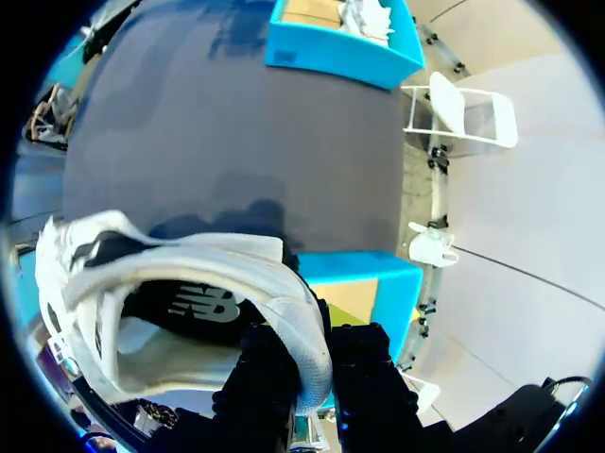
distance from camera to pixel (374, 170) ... 41.0 centimetres
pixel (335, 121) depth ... 36.7 centimetres
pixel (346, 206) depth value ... 40.9 centimetres
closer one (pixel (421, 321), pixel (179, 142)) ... pixel (179, 142)
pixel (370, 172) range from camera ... 40.8 centimetres
